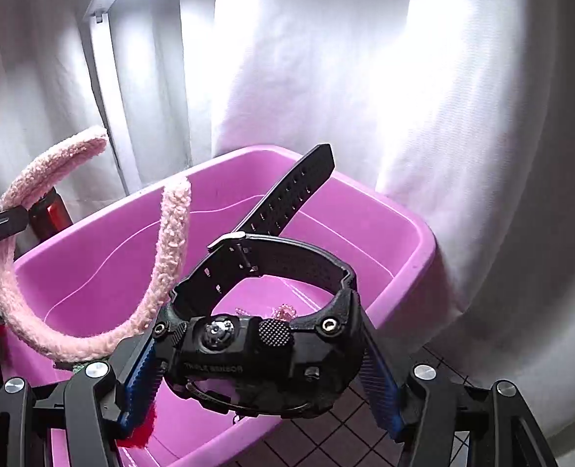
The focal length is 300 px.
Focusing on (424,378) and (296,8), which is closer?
(424,378)

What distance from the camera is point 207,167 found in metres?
0.331

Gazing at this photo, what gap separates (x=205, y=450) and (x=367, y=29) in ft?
1.216

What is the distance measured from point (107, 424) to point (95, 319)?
303 millimetres

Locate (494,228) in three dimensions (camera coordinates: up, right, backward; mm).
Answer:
(5, 160, -194)

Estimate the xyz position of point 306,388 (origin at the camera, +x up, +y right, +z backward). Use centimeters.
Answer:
(-4.5, 0.6, -8.0)

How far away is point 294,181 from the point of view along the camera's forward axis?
0.146m

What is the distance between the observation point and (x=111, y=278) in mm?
295

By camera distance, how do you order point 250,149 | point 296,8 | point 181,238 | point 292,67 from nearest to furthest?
point 181,238
point 296,8
point 292,67
point 250,149

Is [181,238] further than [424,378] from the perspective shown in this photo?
Yes

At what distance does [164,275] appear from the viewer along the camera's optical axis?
0.548ft

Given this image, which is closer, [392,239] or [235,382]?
[235,382]

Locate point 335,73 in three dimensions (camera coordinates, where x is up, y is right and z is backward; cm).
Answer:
(17.7, 5.7, -30.1)

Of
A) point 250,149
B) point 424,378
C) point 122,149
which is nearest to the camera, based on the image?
point 424,378

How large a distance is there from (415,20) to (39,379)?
0.416 metres

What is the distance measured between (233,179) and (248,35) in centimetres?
17.3

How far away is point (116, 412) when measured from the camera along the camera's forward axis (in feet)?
0.192

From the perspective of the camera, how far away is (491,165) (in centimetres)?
17.0

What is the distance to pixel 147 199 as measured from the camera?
294mm

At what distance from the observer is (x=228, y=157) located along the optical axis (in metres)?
0.347

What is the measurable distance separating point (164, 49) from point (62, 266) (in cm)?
39.5

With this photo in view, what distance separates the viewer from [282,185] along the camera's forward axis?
0.141 m

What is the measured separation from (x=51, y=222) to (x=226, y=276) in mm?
422
